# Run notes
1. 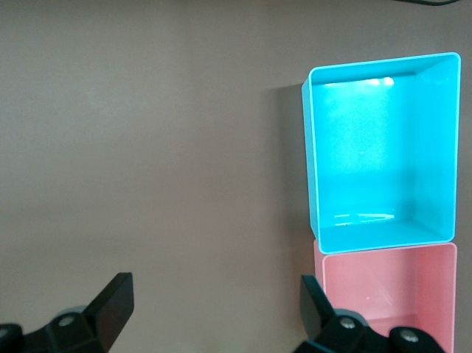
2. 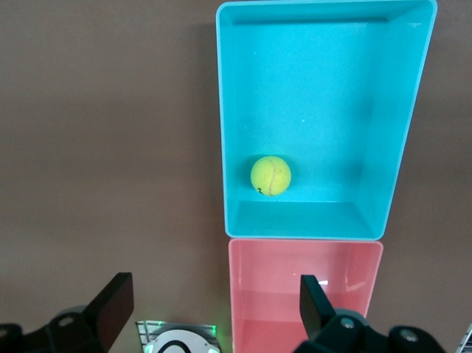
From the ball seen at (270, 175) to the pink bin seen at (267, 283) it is 29 cm.
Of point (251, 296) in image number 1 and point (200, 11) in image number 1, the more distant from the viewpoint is point (251, 296) in image number 1.
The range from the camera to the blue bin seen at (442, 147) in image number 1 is 50 cm.
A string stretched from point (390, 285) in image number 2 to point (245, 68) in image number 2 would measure 52 cm.
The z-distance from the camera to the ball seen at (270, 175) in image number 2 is 44 cm.
